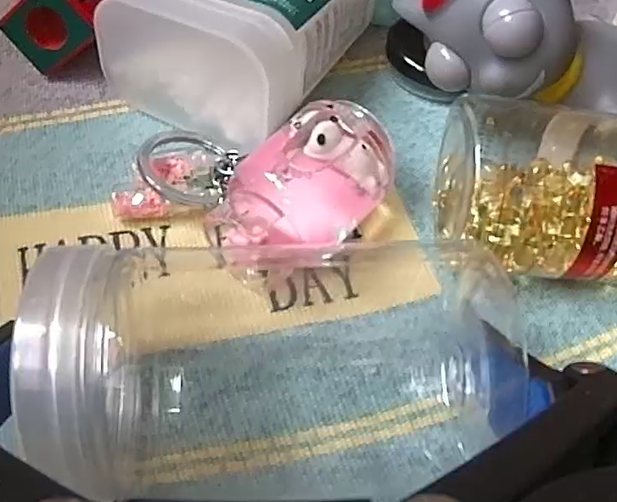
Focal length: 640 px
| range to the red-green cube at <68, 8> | 7 inches |
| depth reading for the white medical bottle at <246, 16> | 7 inches |
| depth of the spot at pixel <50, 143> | 8 inches |
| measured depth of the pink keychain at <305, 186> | 6 inches |
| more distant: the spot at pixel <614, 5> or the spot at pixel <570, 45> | The spot at pixel <614, 5> |
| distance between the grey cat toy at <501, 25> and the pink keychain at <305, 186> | 3 inches |
